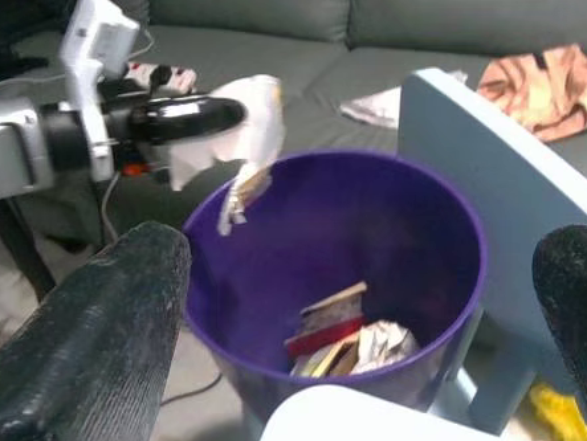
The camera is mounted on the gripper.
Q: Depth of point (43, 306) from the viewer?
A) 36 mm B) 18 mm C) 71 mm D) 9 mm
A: C
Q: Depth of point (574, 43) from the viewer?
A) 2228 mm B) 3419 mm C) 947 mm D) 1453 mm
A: C
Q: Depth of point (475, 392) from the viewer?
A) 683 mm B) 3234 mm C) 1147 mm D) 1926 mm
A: A
